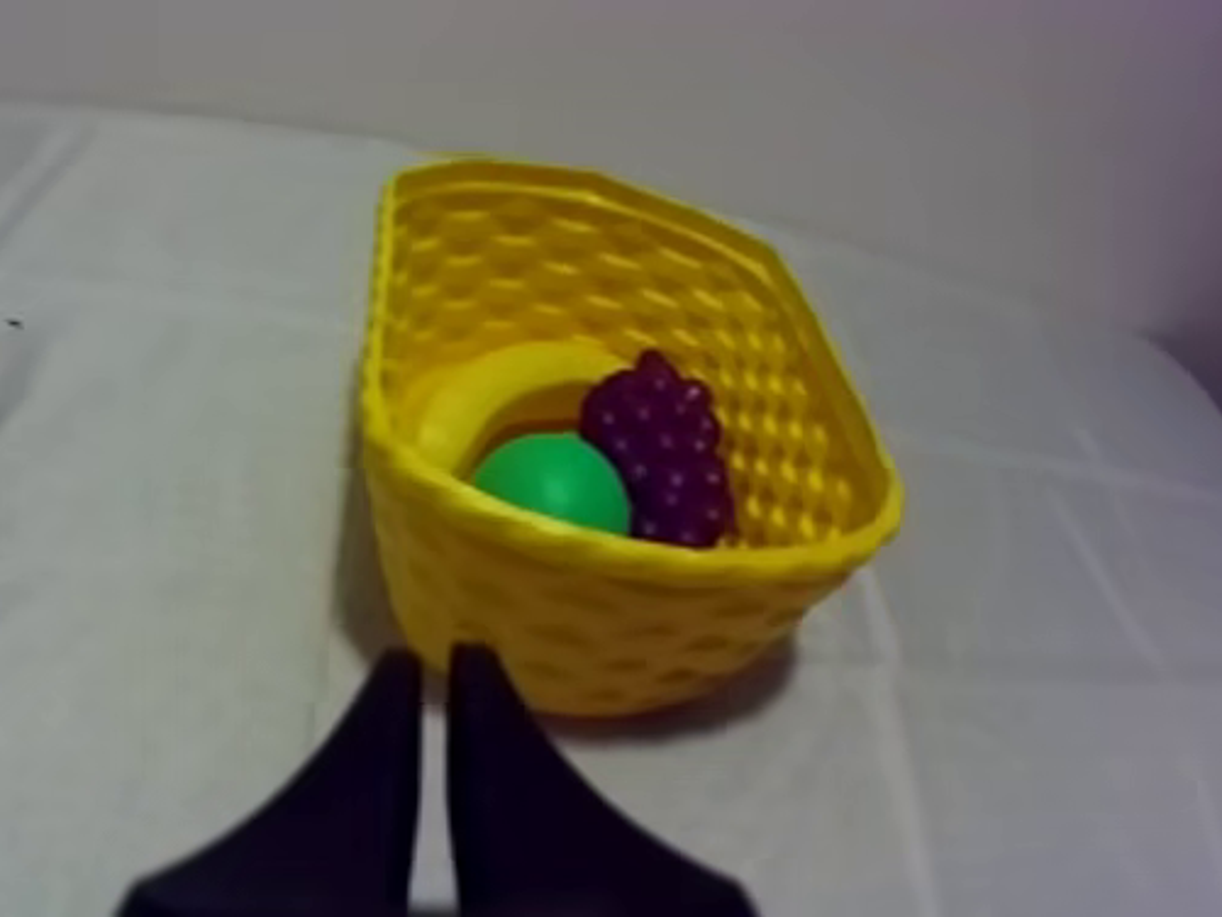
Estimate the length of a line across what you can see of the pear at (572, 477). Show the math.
True size ≈ 5.2 cm
Endpoints: (491, 452), (626, 495)
Size in pixels = √((626 − 491)² + (495 − 452)²) = 142 px
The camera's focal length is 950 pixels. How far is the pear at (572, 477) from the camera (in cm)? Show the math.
Distance from the camera = focal length × true size ÷ size in pixels = 950 × 5.2 ÷ 142 = 34.8 cm
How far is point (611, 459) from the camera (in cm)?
37.1
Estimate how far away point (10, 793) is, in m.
0.26
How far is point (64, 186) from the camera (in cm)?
51.2
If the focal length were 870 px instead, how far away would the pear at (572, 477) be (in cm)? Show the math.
Distance from the camera = focal length × true size ÷ size in pixels = 870 × 5.2 ÷ 142 = 31.9 cm
